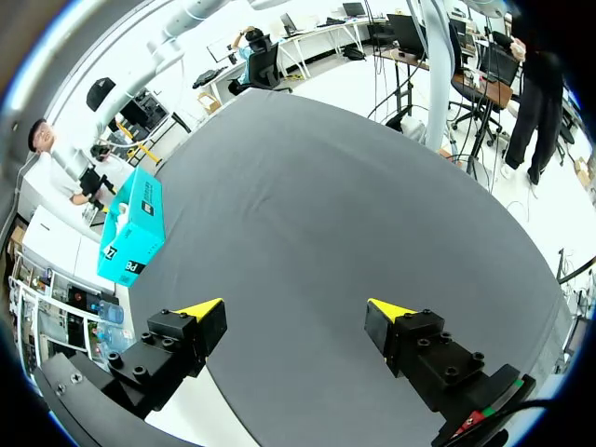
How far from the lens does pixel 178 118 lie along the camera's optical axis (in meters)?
2.187

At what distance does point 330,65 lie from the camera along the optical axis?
8.253 ft

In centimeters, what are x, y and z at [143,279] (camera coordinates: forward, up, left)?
(49.7, -17.3, 51.1)

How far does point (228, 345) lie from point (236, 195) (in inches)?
13.97

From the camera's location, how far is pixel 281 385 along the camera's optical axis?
0.823 ft

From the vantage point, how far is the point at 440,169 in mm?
316

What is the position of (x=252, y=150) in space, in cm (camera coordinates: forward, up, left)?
(55.3, 23.6, 13.2)

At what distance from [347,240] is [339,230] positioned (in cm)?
2.5

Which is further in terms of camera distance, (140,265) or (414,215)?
(140,265)

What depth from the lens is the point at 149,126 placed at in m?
1.828

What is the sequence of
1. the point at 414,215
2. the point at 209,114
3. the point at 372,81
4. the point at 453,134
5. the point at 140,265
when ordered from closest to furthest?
the point at 414,215, the point at 140,265, the point at 453,134, the point at 372,81, the point at 209,114

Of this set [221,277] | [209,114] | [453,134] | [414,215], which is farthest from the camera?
[209,114]

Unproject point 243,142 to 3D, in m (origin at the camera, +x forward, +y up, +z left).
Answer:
(0.601, 0.290, 0.178)

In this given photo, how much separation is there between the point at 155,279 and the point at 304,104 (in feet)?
2.471

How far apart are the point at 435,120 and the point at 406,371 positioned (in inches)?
36.85

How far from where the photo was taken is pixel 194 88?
1994 mm

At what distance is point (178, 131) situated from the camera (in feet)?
8.417

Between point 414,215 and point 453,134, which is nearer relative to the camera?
point 414,215

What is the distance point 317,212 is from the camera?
0.375 metres

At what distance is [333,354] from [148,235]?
1.891 ft

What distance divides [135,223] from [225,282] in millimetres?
349

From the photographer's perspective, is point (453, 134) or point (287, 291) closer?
point (287, 291)

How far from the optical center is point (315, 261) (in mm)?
333
